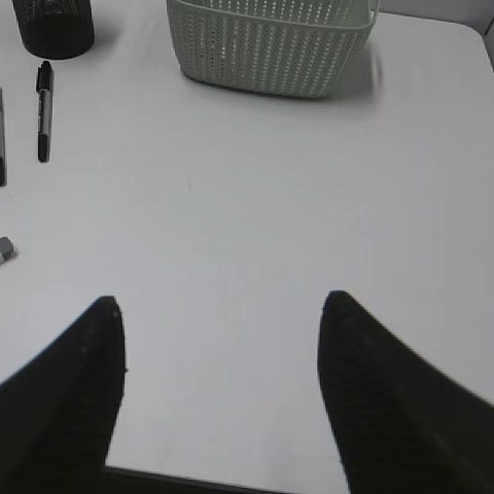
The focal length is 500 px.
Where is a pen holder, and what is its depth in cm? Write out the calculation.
Pixel: (56, 28)
Edge pixels: (20, 29), (93, 29)
Size in the image = 93 - 20 = 73 px
Real size: about 7.1 cm
Depth = focal length * real size / size in the image = 500 * 7.1 / 73 = 48.6 cm
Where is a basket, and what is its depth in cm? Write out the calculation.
Pixel: (275, 46)
Edge pixels: (174, 48), (360, 48)
Size in the image = 360 - 174 = 186 px
Real size: about 17.9 cm
Depth = focal length * real size / size in the image = 500 * 17.9 / 186 = 48.1 cm
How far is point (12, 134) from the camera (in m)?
0.456
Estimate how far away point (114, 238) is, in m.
0.397
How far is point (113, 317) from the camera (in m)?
0.106
